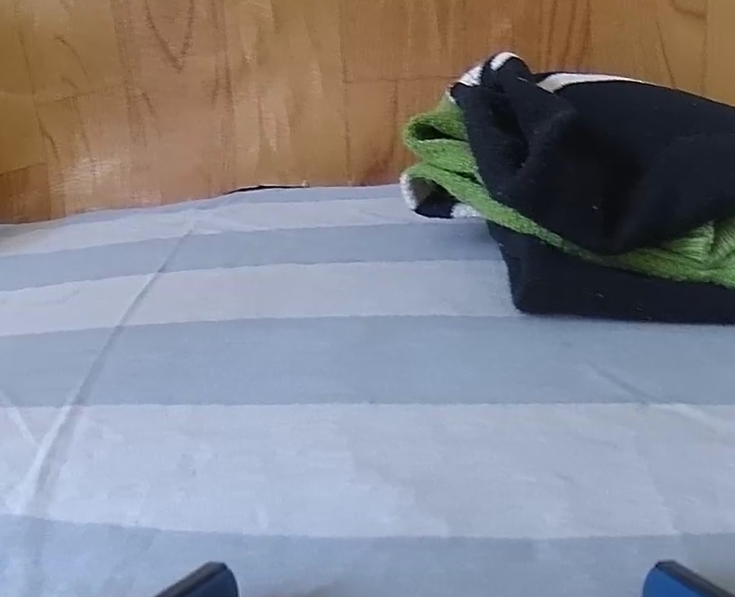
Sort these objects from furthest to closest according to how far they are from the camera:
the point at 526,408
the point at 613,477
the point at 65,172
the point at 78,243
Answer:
1. the point at 65,172
2. the point at 78,243
3. the point at 526,408
4. the point at 613,477

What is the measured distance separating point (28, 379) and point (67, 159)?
306mm

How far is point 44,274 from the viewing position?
364 mm

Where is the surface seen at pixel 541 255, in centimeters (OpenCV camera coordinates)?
(6.7, -1.8, 24.4)

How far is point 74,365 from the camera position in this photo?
25.4 cm

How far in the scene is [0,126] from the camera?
0.483 meters

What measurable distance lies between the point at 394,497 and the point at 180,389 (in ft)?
0.324

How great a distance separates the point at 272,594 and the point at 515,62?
0.283m

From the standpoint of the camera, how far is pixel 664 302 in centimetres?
23.7

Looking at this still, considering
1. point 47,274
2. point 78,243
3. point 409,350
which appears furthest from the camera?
point 78,243

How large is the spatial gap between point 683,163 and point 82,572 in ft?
0.858

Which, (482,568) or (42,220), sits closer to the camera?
(482,568)

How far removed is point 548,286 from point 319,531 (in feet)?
0.439

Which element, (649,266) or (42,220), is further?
(42,220)

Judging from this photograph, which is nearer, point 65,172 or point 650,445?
point 650,445

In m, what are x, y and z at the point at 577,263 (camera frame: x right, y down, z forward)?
(0.082, -0.015, 0.243)

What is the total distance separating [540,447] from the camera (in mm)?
180

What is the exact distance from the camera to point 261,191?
46.7 cm

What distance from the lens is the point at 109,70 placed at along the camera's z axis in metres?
0.456

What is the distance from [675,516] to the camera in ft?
0.488

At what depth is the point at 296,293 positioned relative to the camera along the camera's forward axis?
0.289 meters

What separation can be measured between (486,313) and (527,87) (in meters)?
0.111

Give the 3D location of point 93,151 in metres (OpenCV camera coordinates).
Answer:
(-0.226, -0.128, 0.487)
